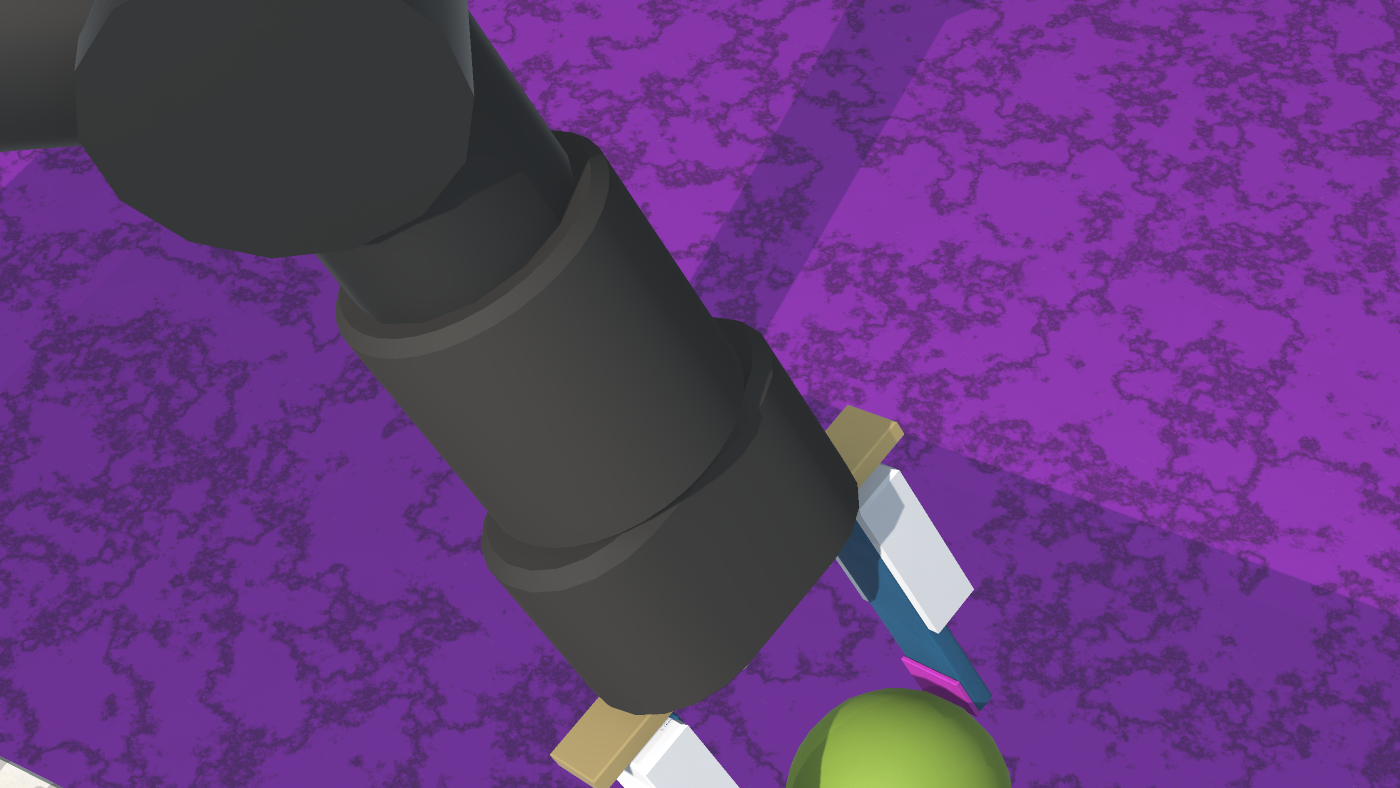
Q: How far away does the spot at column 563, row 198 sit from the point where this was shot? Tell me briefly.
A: The depth is 439 mm.
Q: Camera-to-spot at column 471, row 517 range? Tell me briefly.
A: I'd say 1837 mm.
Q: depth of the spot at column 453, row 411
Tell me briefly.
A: Roughly 445 mm.
